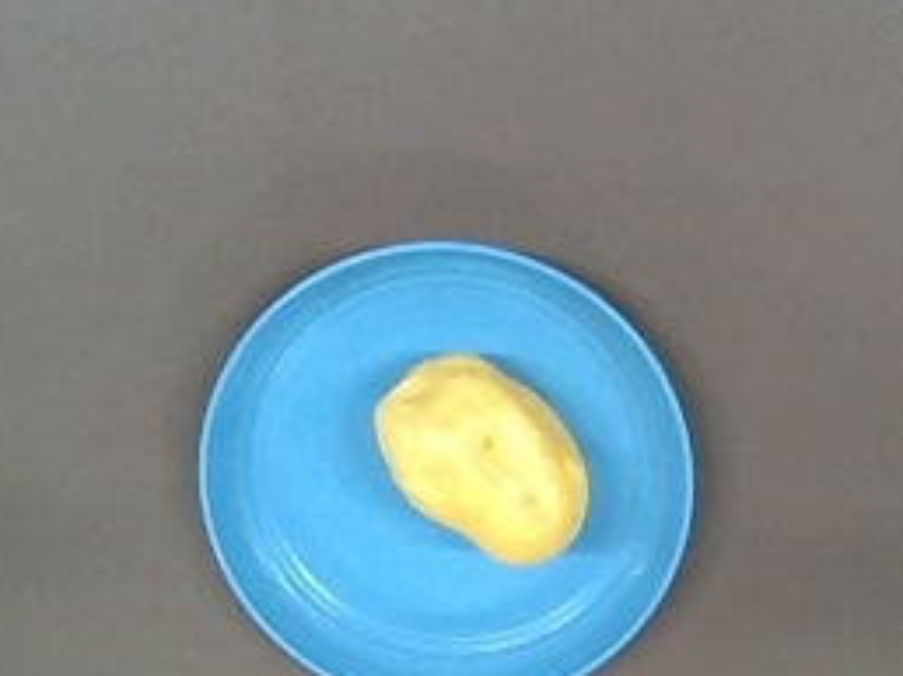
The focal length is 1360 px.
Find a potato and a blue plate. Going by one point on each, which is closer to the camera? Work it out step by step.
Potato: pixel (477, 446), depth ≈ 50.1 cm
Blue plate: pixel (362, 586), depth ≈ 57.1 cm
Comparison: 50.1 < 57.1
Closer: potato
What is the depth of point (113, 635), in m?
0.589
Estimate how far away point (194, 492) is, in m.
0.572
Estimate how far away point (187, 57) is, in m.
0.529
